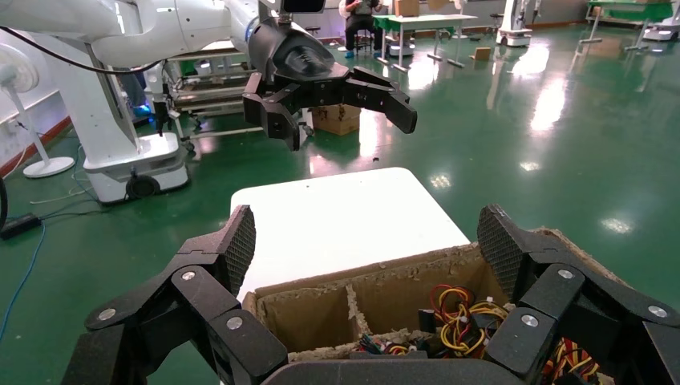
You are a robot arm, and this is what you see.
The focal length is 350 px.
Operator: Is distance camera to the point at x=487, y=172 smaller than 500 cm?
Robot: yep
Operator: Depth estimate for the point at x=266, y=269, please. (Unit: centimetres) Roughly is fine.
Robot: roughly 85 cm
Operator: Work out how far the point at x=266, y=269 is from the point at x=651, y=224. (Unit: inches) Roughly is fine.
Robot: roughly 95 in
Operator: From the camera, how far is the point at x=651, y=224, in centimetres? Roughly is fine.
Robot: roughly 210 cm
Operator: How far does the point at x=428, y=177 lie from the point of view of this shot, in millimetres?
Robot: roughly 2685 mm
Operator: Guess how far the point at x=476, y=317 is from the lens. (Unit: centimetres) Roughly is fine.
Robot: roughly 33 cm
